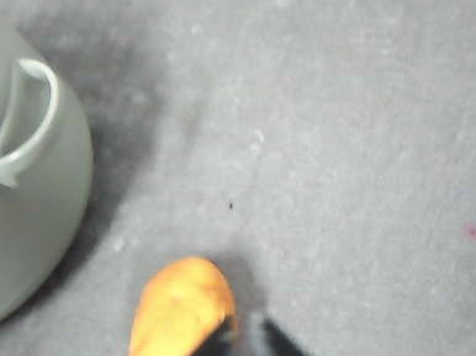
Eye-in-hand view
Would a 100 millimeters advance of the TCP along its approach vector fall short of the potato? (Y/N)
Y.
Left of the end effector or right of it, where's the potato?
left
